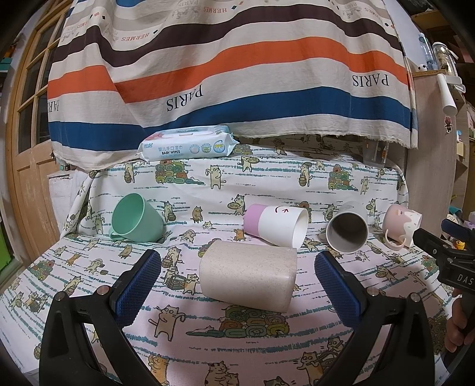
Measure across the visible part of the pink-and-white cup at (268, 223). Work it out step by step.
Physical size ≈ 12.7 cm
Opposite edges: (243, 221), (307, 228)
Size in the image = sqrt((307 - 243)^2 + (228 - 221)^2) = 64 px
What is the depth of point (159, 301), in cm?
19.2
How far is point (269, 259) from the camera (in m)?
0.185
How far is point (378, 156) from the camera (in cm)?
39.1
